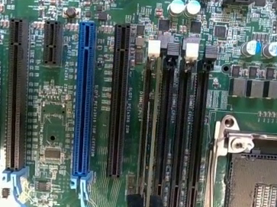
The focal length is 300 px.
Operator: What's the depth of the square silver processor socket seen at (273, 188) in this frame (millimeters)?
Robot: 187 mm
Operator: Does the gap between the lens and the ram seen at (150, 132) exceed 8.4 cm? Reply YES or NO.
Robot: YES
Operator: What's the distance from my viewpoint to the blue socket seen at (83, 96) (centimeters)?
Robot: 17.3 cm
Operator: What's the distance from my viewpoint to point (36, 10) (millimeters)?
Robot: 178 mm
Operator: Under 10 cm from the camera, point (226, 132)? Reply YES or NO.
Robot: NO
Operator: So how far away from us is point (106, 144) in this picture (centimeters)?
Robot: 18.5 cm
